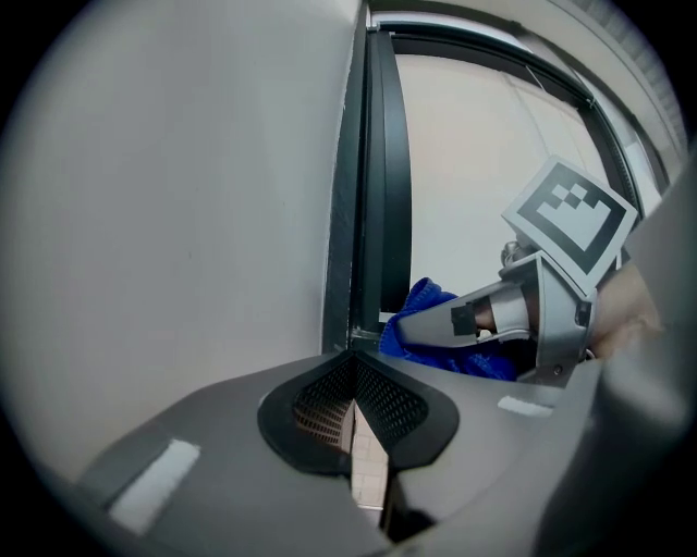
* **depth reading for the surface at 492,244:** 237 mm
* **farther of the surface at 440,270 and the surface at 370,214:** The surface at 440,270
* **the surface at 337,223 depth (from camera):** 194 mm
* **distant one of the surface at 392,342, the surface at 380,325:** The surface at 380,325
